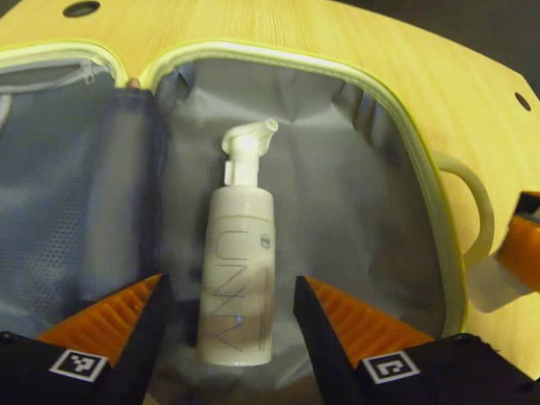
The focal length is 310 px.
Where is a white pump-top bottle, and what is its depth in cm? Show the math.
Location: (241, 239)
Edges: (206, 240), (275, 243)
Apparent size = √((275 − 206)² + (243 − 240)²) = 69 px
Physical size ≈ 4.6 cm
Distance from the camera = focal length × physical size / apparent size = 310 × 4.6 / 69 = 20.7 cm
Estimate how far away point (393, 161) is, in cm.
25.8
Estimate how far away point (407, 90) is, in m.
0.40
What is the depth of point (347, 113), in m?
0.30
